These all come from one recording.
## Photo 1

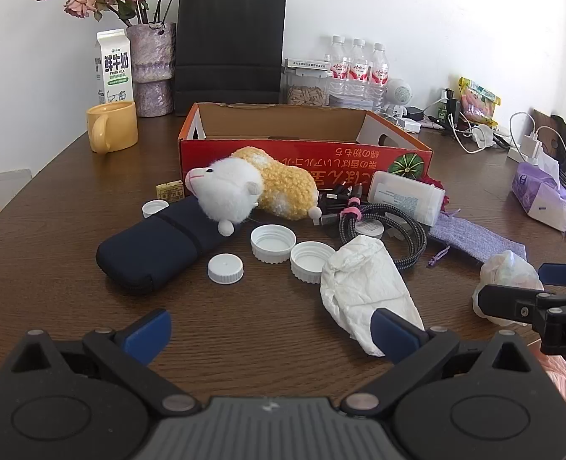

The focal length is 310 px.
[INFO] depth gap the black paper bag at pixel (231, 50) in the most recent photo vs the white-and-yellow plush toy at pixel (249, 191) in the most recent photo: 15.2 inches
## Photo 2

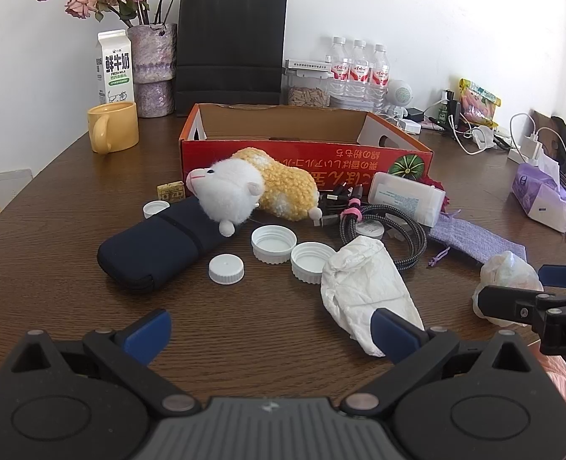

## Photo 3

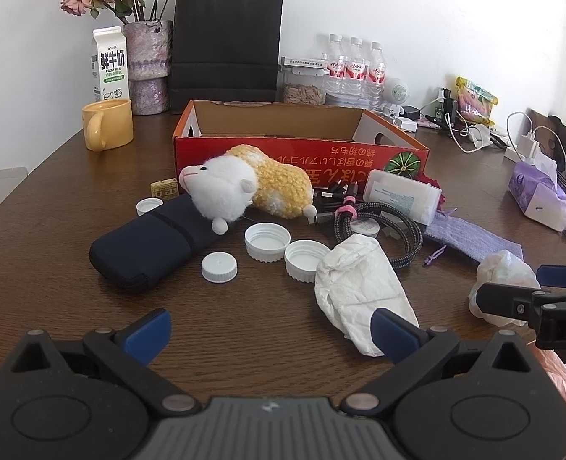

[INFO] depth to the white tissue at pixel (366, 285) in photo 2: 9.4 inches
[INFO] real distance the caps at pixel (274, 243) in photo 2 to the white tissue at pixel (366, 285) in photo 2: 3.6 inches
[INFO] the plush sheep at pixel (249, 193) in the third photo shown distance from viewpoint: 10.3 inches
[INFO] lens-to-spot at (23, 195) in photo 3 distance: 13.3 inches
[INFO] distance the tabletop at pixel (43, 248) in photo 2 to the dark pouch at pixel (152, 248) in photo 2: 5.9 inches
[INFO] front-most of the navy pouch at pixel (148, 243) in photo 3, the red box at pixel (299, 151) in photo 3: The navy pouch
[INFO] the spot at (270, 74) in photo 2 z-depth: 27.1 inches
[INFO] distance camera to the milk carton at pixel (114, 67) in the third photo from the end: 22.0 inches
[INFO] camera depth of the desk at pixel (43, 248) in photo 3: 10.0 inches
